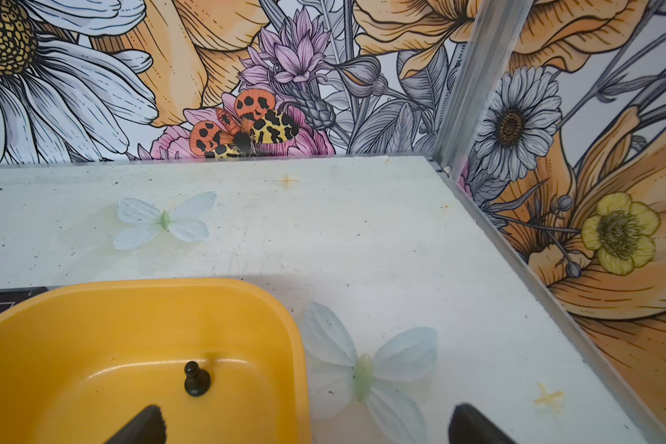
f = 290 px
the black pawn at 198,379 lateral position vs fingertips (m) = left: 0.07
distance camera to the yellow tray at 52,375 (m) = 0.17
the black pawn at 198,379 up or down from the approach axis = down
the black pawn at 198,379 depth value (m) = 0.18
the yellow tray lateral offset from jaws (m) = left: 0.15
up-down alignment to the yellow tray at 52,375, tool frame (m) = down: 0.05
